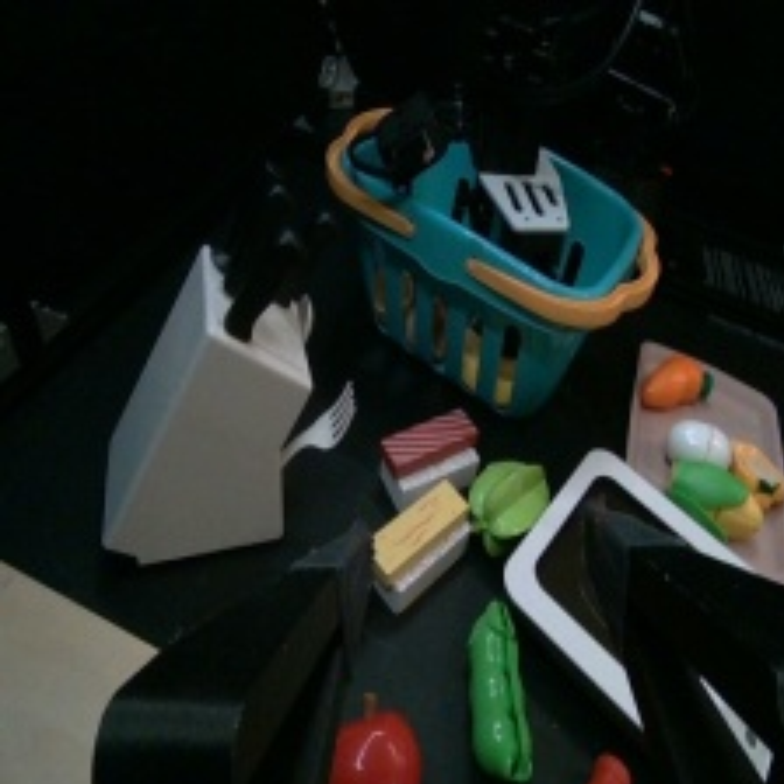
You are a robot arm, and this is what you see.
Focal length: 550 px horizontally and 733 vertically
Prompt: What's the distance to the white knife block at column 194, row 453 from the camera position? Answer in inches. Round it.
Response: 11 in

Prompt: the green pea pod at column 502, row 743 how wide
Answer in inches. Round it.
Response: 1 in

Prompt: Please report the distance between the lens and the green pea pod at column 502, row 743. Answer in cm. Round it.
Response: 27 cm

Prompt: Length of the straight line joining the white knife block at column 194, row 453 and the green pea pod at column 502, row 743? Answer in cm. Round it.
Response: 19 cm

